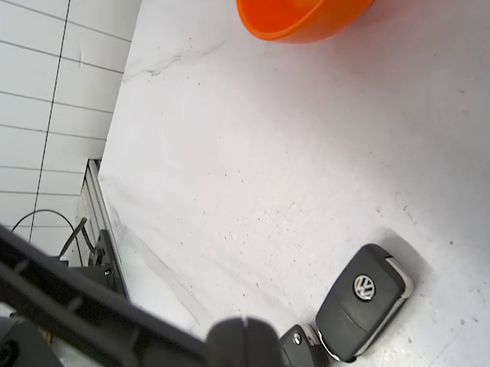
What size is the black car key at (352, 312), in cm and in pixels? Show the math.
True size ≈ 6.6 cm
Edges: (325, 348), (394, 259)
Apparent size = √((394 - 325)² + (348 - 259)²) = 113 px
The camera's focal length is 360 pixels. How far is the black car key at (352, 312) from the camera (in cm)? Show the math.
Distance = focal length · true size / apparent size = 360 · 6.6 / 113 = 21.0 cm
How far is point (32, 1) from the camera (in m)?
0.592
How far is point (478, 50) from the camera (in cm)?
17.5
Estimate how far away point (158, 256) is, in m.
0.454
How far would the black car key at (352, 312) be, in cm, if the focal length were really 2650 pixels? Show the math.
Distance = focal length · true size / apparent size = 2650 · 6.6 / 113 = 154.8 cm
